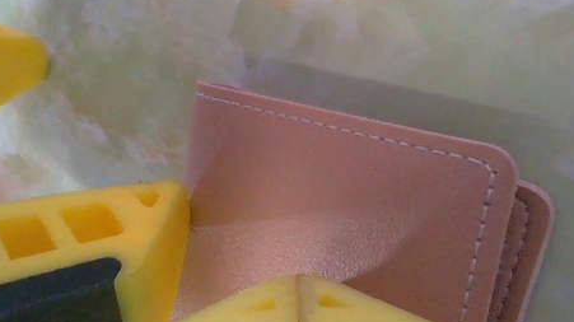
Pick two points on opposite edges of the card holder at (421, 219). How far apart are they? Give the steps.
Actual span ≈ 7.6 cm
Edge pixels: (192, 199), (543, 246)
Span in the image = sqrt((543 - 192)^2 + (246 - 199)^2) = 354 px
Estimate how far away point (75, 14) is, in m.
0.168
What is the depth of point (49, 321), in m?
0.071
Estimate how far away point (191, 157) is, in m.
0.122
